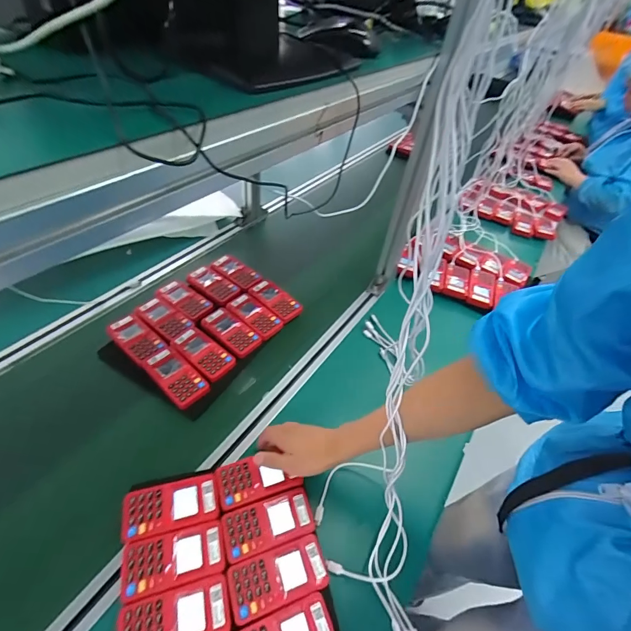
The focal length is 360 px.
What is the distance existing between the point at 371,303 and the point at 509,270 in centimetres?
40.5

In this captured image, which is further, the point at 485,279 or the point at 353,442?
the point at 485,279

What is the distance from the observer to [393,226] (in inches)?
32.62

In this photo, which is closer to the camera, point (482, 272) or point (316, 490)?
point (316, 490)

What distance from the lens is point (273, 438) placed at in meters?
0.552

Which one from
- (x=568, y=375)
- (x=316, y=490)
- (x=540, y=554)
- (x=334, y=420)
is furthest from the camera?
(x=334, y=420)

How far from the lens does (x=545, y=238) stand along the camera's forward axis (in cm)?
111.5

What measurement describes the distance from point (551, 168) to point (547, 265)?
16.09 inches

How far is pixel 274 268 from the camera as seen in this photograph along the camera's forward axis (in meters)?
0.977

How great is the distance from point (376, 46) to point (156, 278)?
650 millimetres

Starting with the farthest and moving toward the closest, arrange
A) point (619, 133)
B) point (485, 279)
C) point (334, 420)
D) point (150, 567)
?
point (619, 133) → point (485, 279) → point (334, 420) → point (150, 567)

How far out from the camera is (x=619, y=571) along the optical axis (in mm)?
310

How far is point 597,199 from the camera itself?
1293 millimetres

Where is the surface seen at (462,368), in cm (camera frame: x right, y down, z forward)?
(17.4, 6.3, 42.4)

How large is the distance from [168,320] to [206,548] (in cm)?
41.6

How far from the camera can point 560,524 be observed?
0.366 m

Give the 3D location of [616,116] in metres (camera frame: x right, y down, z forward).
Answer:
(1.389, -0.915, 1.649)

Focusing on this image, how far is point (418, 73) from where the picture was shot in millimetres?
518

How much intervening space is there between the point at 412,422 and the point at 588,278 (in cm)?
25.7

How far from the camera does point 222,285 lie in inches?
32.13

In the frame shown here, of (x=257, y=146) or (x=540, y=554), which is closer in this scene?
(x=257, y=146)

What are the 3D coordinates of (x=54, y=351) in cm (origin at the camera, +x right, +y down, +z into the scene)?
(-49.2, 6.7, 67.5)

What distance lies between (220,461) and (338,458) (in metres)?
0.200
